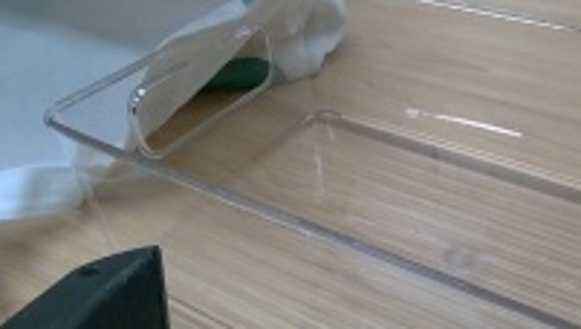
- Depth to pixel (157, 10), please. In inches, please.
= 14.4
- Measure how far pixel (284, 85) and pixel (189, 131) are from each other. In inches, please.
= 2.7
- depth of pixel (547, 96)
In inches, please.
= 13.9
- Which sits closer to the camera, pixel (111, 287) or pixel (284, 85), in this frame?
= pixel (111, 287)
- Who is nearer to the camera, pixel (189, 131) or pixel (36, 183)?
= pixel (36, 183)
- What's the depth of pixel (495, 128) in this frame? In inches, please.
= 13.1
